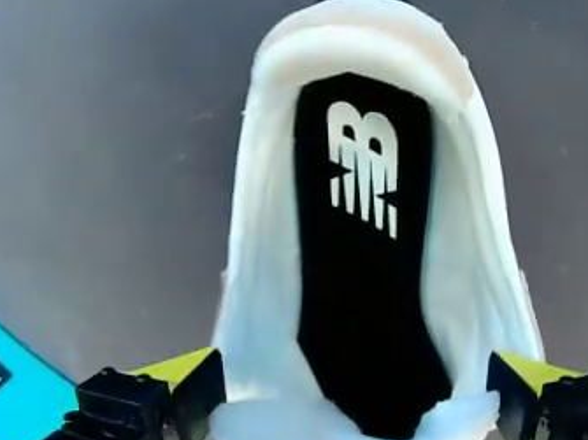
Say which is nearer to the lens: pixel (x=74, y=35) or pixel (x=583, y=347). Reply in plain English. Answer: That's pixel (x=583, y=347).
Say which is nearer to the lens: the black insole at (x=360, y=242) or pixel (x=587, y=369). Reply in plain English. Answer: That's the black insole at (x=360, y=242).
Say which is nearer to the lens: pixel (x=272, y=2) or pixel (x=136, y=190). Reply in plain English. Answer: That's pixel (x=272, y=2).
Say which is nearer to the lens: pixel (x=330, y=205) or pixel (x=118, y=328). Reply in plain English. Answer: That's pixel (x=330, y=205).
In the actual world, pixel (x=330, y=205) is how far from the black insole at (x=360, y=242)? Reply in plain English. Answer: Just about 0.021 meters.
